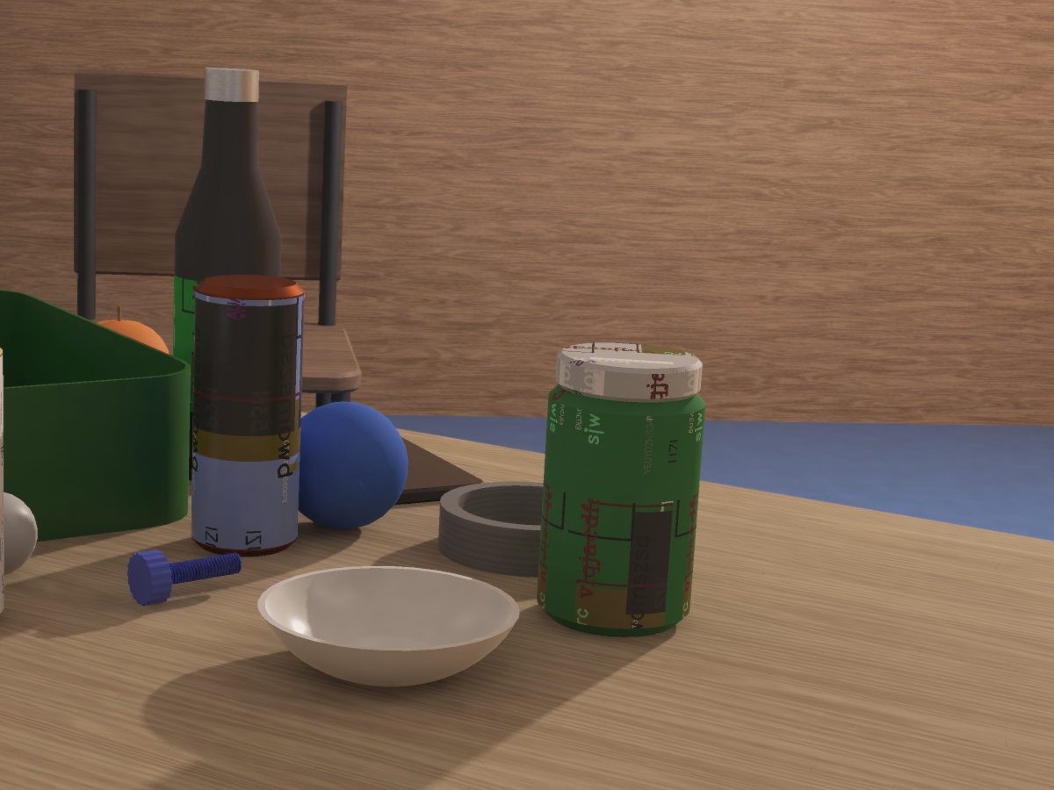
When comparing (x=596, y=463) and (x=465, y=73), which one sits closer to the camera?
(x=596, y=463)

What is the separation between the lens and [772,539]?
0.97m

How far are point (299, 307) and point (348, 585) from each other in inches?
6.17

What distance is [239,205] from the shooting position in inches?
39.24

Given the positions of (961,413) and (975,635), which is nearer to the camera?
(975,635)

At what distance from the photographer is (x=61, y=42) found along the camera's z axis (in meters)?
4.08

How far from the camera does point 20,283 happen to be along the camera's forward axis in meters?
4.18

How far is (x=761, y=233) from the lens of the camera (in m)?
4.45

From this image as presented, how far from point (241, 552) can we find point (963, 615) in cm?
35.1

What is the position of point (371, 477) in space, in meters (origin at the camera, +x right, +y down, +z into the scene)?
(-0.079, 0.042, 0.913)

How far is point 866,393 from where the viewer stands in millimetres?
4583

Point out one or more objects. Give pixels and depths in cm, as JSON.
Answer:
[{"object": "can", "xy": [247, 413], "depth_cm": 86.9}, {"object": "ball", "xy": [350, 465], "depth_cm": 90.9}]

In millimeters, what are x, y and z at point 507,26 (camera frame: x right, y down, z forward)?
(-47, -869, 4240)

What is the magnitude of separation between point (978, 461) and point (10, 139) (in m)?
2.37

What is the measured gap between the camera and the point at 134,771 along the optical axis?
2.084ft

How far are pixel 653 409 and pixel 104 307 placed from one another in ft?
11.84

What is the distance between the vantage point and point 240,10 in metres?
4.13

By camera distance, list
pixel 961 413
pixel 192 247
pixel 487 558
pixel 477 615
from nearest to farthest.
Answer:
pixel 477 615 → pixel 487 558 → pixel 192 247 → pixel 961 413
